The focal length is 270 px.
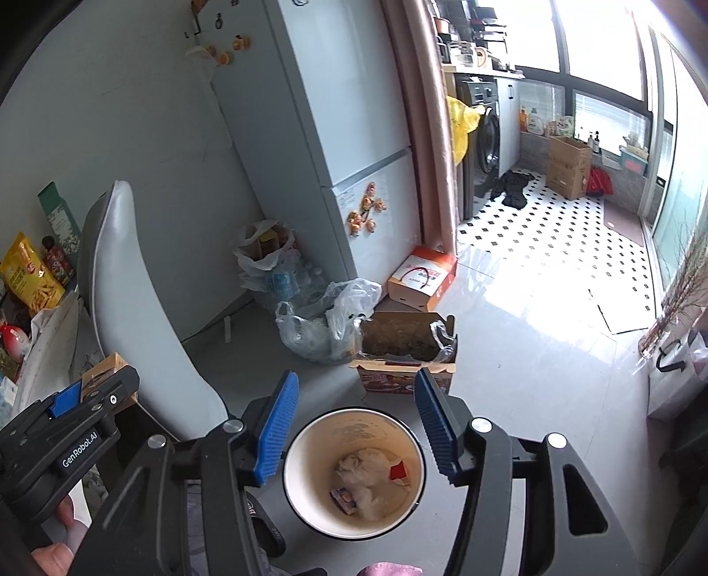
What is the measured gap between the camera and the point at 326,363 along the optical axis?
1.020 meters

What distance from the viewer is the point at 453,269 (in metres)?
1.149

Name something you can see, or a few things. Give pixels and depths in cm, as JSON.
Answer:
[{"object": "bin", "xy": [354, 470], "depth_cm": 56.4}, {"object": "tall pale fridge", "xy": [336, 133], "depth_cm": 66.7}, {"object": "floor", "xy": [509, 355], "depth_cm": 88.2}, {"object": "open cardboard carton", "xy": [407, 350], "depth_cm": 77.2}]

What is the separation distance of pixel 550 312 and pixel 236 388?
137.3cm

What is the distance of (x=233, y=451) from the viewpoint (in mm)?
67

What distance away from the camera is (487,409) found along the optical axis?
2.526 ft

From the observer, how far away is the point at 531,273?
1127mm

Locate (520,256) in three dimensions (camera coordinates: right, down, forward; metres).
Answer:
(0.870, -0.247, 1.220)

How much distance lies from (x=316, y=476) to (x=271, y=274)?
0.691m

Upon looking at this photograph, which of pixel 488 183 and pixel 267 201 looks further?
pixel 488 183

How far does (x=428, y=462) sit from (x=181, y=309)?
47.73 inches

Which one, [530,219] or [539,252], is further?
[530,219]

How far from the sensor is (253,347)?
1.146m

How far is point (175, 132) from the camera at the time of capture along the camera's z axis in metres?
0.721

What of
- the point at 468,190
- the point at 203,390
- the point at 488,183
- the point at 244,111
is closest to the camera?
the point at 203,390

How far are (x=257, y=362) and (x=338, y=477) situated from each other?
660mm

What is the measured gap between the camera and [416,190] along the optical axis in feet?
3.491

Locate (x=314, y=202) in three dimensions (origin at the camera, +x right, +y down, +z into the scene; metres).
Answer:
(-0.129, -0.336, 0.852)
